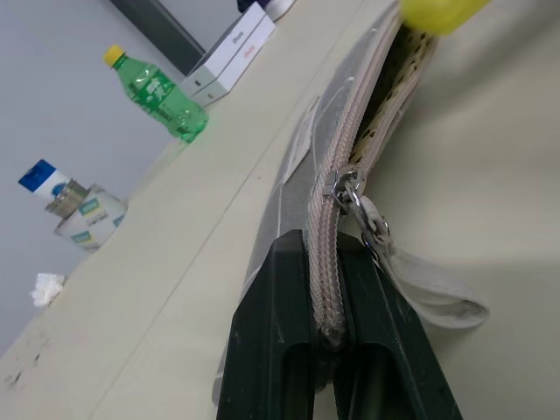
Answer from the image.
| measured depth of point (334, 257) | 0.069 metres |
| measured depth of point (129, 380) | 0.226 metres |
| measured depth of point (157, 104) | 0.470 metres |
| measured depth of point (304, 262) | 0.071 metres |
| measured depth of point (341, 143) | 0.083 metres |
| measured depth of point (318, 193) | 0.077 metres |
